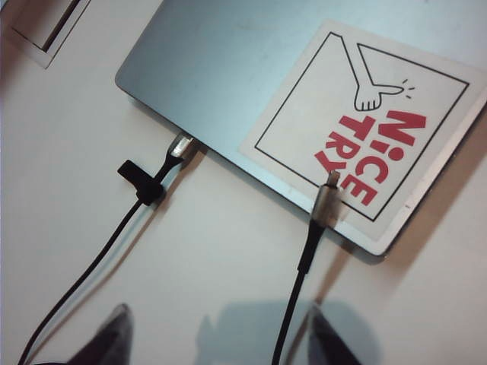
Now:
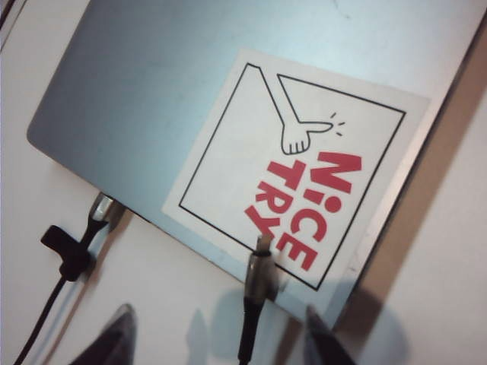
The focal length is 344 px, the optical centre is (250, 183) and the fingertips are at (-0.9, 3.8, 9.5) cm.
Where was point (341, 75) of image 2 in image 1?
[416, 49]
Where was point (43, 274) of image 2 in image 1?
[115, 201]
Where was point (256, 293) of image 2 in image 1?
[322, 217]
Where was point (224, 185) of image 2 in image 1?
[298, 133]
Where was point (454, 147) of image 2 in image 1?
out of view
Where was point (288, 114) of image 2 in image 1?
[363, 77]
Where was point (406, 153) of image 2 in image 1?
[466, 116]
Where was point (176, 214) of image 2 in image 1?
[252, 154]
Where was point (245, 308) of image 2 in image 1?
[309, 229]
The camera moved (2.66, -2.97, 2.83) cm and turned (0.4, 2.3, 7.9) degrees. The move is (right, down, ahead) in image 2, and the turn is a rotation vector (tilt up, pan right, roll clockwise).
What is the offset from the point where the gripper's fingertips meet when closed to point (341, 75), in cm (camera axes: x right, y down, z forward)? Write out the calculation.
Same point in image 1: (416, 49)
Lens distortion: small
Without the rotation = (416, 49) rotated by (-0.4, -2.3, -7.9) degrees = (380, 34)
Disparity in y = 34 − 75 = -41 px
Pixels from centre = 34 − 183 = -149 px
Depth = (focal length × move down − pixels from centre × move ahead) ÷ disparity = (344 × (-2.97) − (-149) × 2.83) ÷ (-41) = (-1021.68 − (-421.67)) ÷ (-41) = -600.01 ÷ (-41) = 14.6 cm
Right of the camera = (x − centre x) × depth ÷ focal length = (341 − 250) × 14.6 ÷ 344 = 3.9 cm
Down from the camera = (y − centre y) × depth ÷ focal length = (75 − 183) × 14.6 ÷ 344 = -4.6 cm
Offset = (right, down, depth) − fingertips = (3.9, -4.6, 14.6) − (-0.9, 3.8, 9.5) = (4.8, -8.4, 5.1) cm
Would the fingertips close on that exact spot? no
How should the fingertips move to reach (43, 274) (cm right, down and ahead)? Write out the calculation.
Same point in image 1: (115, 201)
Lens distortion: small
Without the rotation = (115, 201) rotated by (-0.4, -2.3, -7.9) degrees = (103, 223)
Disparity in x = 103 − 43 = 60 px
Pixels from centre = 103 − 250 = -147 px
Depth = (focal length × move right − pixels from centre × move ahead) ÷ disparity = (344 × 2.66 − (-147) × 2.83) ÷ 60 = (915.04 − (-416.01)) ÷ 60 = 1331.05 ÷ 60 = 22.2 cm
Right of the camera ≈ -13.2 cm
Down from the camera ≈ 5.8 cm
Offset = (right, down, depth) − fingertips = (-13.2, 5.8, 22.2) − (-0.9, 3.8, 9.5) = (-12.3, 2.0, 12.7) cm
Would the fingertips close on that exact spot? no
